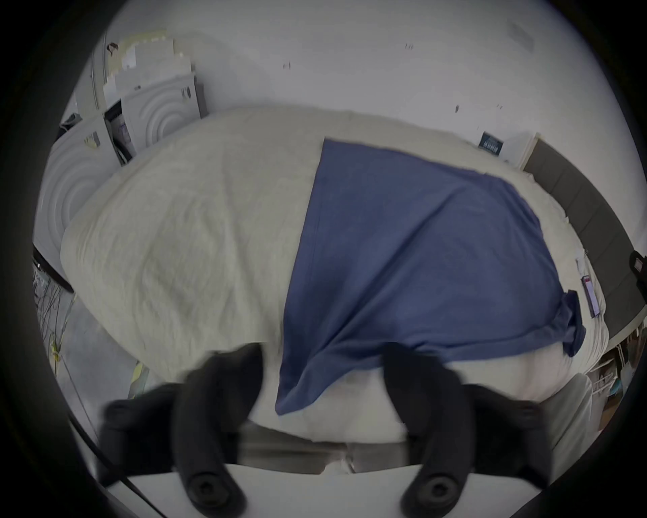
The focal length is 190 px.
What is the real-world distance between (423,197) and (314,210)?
0.532 feet

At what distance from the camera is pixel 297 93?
1.962ft

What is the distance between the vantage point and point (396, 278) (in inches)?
7.27

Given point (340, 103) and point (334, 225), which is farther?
point (340, 103)

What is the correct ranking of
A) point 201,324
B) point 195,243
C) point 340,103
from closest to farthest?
point 201,324 < point 195,243 < point 340,103

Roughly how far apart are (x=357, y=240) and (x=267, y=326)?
0.423ft

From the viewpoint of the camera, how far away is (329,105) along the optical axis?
0.527m

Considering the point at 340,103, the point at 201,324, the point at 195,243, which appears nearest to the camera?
the point at 201,324

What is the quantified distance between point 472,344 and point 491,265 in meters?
0.121

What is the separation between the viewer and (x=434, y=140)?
0.423 m

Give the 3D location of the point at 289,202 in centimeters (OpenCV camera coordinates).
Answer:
(-4.5, -7.3, 23.6)

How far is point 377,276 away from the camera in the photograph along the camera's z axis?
183 millimetres

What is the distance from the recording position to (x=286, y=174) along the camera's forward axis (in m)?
0.265

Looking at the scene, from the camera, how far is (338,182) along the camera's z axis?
26.1cm

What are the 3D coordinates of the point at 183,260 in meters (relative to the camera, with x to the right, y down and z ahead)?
(-0.167, 0.001, 0.187)

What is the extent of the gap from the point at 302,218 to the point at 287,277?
0.078 meters

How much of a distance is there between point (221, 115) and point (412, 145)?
58.9 centimetres

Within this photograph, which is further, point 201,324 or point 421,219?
point 421,219

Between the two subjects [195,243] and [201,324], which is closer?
[201,324]

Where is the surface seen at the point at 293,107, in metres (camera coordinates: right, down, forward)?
(-0.099, -0.480, 0.473)

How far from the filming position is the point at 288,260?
0.194 m

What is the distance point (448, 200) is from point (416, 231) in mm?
110

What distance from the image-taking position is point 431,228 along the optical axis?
225mm
